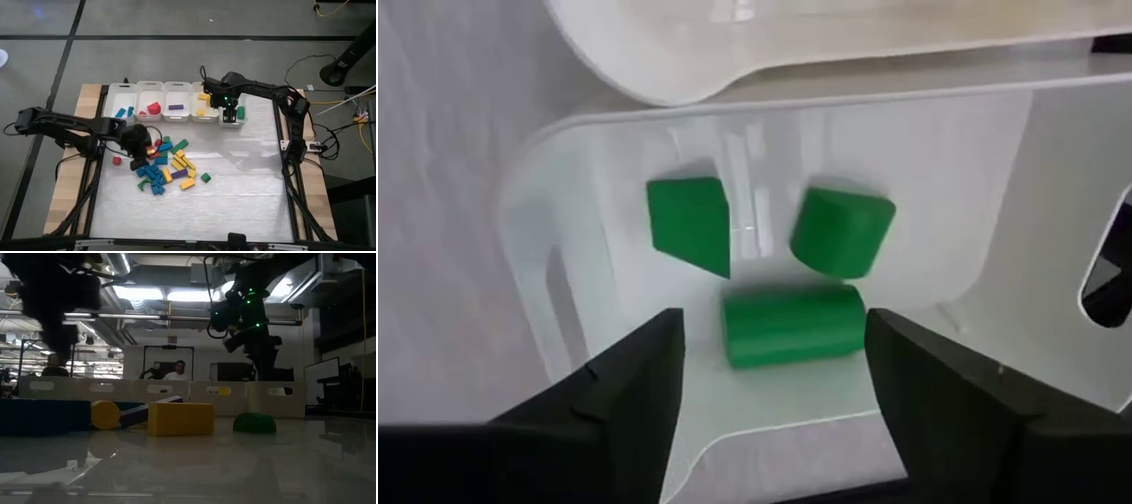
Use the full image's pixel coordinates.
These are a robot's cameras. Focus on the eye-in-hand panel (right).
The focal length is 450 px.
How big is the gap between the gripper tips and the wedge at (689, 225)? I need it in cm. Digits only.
8.2
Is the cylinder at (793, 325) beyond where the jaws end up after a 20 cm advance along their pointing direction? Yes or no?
No.
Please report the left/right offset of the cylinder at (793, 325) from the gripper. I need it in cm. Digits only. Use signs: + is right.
1.8
